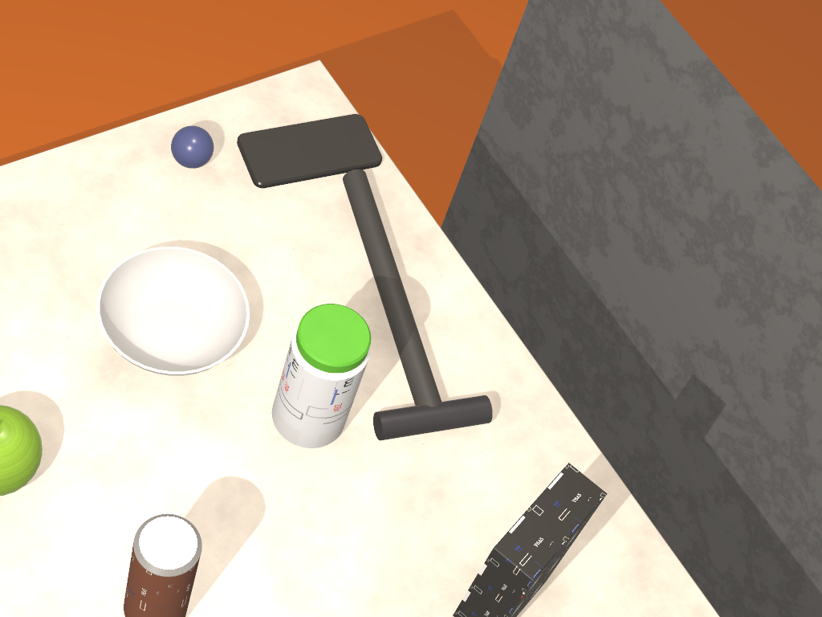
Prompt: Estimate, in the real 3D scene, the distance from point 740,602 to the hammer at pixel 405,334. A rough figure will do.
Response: 0.7 metres

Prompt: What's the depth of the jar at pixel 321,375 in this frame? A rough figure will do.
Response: 1.3 metres

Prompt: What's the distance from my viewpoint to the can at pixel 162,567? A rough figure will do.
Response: 1.2 metres

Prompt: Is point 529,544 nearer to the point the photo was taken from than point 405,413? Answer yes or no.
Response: Yes

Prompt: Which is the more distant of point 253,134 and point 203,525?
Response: Point 253,134

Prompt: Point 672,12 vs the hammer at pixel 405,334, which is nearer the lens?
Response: The hammer at pixel 405,334

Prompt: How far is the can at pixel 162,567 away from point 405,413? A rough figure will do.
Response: 0.3 metres

